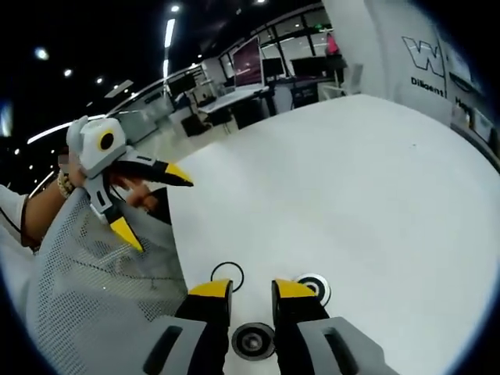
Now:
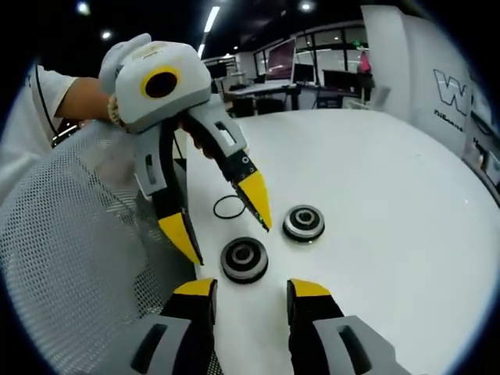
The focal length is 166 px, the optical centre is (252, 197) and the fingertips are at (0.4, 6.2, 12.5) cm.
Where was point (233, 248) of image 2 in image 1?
[243, 335]
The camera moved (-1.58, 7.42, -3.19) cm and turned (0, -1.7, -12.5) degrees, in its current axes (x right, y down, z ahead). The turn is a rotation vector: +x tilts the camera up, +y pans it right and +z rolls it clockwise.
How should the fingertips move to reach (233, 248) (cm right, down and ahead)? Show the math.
Match in image 1: (243, 335)
Lens distortion: too large to triangulate
Estimated depth ≈ 14.7 cm
Right of the camera = (x - centre x) · depth / focal length = (233 - 252) · 14.7 / 166 = -1.7 cm
Down from the camera = (y - centre y) · depth / focal length = (248 - 197) · 14.7 / 166 = 4.5 cm
Offset = (right, down, depth) - fingertips = (-1.7, 4.5, 14.7) - (0.4, 6.2, 12.5) = (-2.1, -1.7, 2.2) cm
Between the fingers? no
